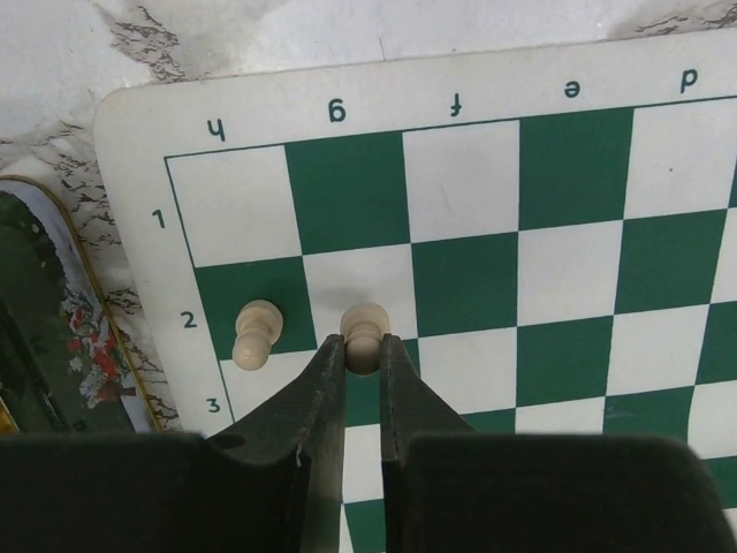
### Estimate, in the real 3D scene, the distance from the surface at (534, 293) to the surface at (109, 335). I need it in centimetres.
15 centimetres.

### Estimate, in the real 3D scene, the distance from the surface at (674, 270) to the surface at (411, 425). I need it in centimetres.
14 centimetres.

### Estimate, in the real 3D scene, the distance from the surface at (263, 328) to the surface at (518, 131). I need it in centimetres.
10 centimetres.

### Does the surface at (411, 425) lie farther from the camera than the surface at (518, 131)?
No.

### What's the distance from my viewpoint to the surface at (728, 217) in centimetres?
17 centimetres.

